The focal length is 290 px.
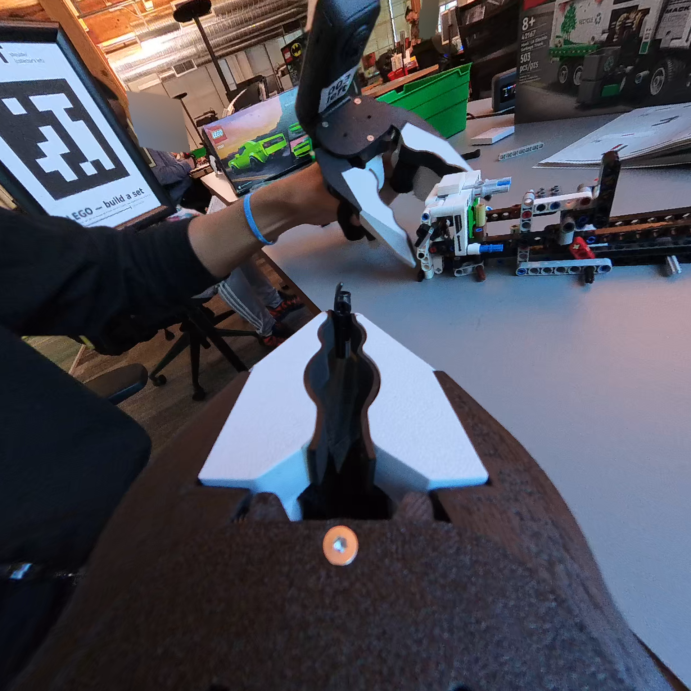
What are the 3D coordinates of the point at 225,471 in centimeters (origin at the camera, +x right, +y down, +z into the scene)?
(-2.7, 2.8, 6.5)

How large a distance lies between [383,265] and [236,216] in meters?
0.17

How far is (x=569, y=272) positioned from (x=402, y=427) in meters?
0.21

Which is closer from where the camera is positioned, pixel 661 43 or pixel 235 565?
pixel 235 565

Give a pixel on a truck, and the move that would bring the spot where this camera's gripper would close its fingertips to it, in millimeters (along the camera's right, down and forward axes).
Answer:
[605, 56], offset (344, -366, 231)

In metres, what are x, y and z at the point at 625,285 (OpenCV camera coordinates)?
(0.179, -0.038, 0.185)

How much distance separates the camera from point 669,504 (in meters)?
0.11

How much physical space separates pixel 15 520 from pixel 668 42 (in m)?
0.77

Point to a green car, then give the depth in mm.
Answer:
(258, 145), 688 mm

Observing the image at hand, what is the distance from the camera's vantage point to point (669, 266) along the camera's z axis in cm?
18.0

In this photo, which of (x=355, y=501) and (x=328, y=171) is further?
(x=328, y=171)

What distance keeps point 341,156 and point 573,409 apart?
0.25 meters

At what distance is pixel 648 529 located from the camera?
10.4 centimetres

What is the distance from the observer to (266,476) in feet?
0.21

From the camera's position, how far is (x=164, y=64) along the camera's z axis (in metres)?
4.84

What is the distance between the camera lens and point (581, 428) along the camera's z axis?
135mm

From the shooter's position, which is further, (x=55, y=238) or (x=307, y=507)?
(x=55, y=238)

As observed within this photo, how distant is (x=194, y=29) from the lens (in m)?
4.87

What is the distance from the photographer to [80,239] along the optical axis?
0.32 metres
